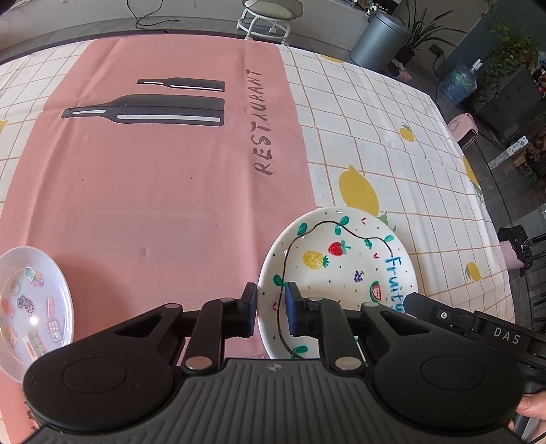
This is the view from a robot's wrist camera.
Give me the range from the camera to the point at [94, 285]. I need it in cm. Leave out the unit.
14.1

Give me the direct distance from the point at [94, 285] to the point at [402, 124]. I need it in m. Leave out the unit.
0.442

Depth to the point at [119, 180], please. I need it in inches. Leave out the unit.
6.9

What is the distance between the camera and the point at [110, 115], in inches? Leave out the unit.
7.6

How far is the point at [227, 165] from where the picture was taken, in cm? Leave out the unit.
21.1

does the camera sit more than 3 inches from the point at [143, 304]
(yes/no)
yes

